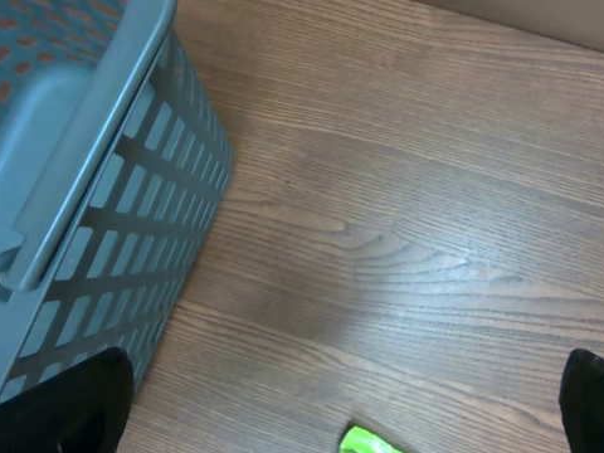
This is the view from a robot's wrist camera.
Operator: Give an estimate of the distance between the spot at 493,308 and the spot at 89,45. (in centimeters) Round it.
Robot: 47
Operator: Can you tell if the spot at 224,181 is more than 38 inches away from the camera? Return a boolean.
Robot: False
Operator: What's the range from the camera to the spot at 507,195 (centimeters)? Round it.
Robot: 40
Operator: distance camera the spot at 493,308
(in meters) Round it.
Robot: 0.39
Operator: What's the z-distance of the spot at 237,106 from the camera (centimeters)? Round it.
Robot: 45
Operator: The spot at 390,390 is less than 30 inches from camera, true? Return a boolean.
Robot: True
